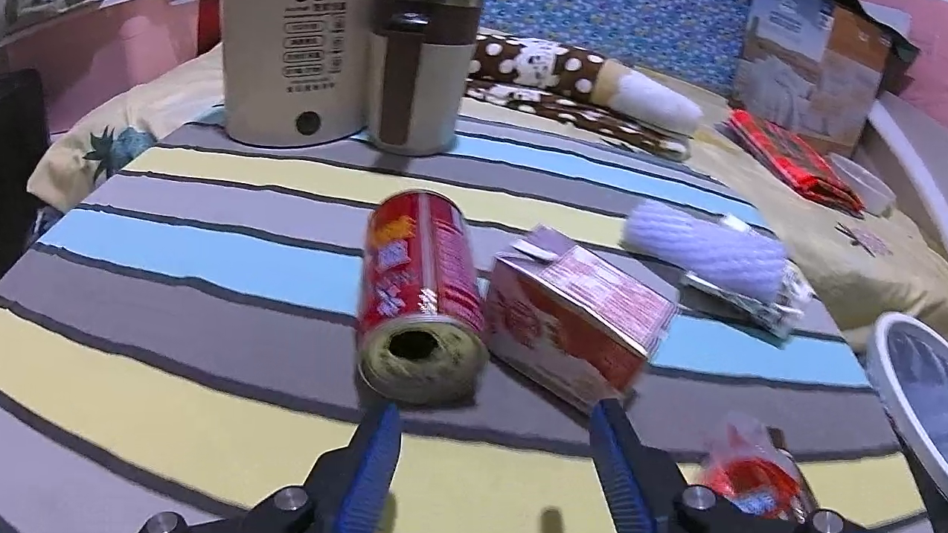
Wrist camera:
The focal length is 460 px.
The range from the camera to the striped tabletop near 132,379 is 14.7cm.
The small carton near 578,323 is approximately 7.0cm in width.
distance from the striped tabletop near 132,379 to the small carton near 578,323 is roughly 18.9cm
